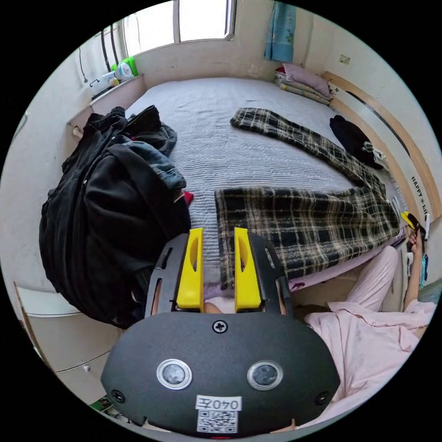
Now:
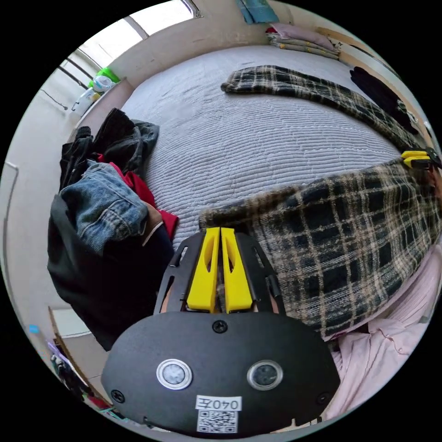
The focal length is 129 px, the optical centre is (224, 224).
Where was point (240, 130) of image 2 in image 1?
[238, 154]
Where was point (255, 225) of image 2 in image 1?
[243, 202]
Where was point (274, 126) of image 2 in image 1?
[258, 156]
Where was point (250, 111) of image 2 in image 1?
[246, 143]
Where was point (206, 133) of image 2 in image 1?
[215, 150]
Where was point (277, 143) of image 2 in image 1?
[258, 166]
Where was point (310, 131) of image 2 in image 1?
[279, 162]
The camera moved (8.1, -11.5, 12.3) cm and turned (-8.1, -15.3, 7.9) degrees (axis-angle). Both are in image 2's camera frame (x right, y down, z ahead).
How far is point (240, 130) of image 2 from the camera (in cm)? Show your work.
Same point in image 1: (238, 154)
Lens distortion: too large to triangulate
Estimated depth: about 24.2 cm
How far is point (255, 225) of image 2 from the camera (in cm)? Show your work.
Same point in image 1: (243, 202)
Lens distortion: small
Without the rotation = (243, 202) rotated by (8.1, 15.3, -7.9) degrees = (277, 175)
Shift in y = 175 - 225 = -50 px
Pixels from centre = 175 - 224 = -49 px
Depth = (focal length * move down - pixels from centre * move ahead) / shift = (129 * (-11.5) - (-49) * 12.3) / (-50) = (-1483.5 - (-602.7)) / (-50) = -880.8 / (-50) = 17.6 cm
